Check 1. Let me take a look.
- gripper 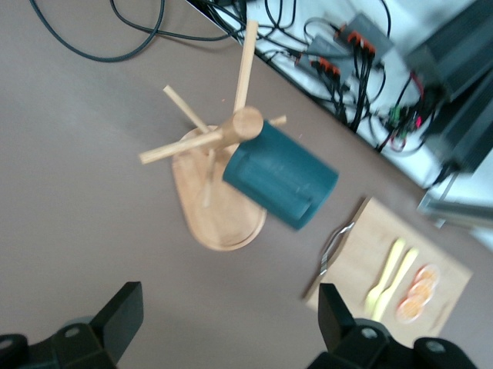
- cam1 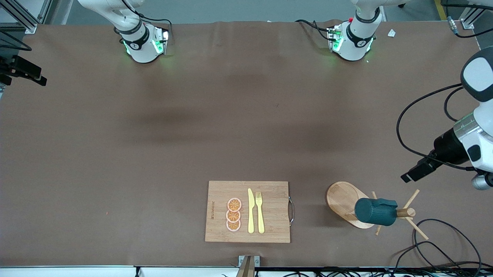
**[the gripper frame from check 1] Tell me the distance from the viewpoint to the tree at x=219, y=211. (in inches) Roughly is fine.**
20

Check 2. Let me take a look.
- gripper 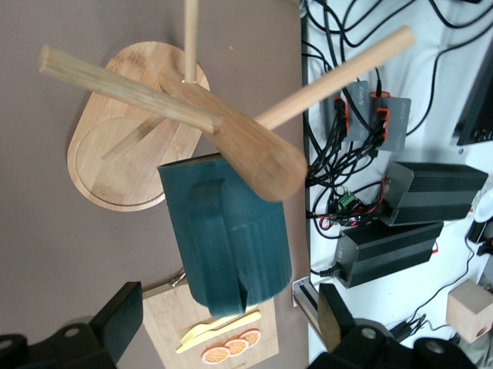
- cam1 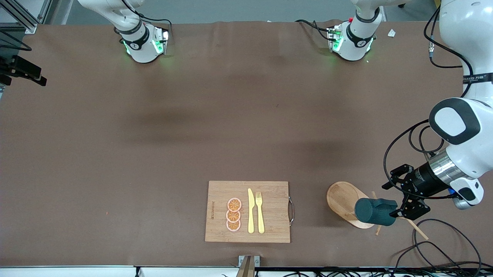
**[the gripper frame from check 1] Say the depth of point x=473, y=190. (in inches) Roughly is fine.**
27

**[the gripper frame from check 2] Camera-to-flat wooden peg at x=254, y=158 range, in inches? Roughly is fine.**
5

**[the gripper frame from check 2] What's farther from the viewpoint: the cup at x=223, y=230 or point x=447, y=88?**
point x=447, y=88

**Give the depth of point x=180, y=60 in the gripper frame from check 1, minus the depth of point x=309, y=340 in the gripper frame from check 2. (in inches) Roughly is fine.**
-11

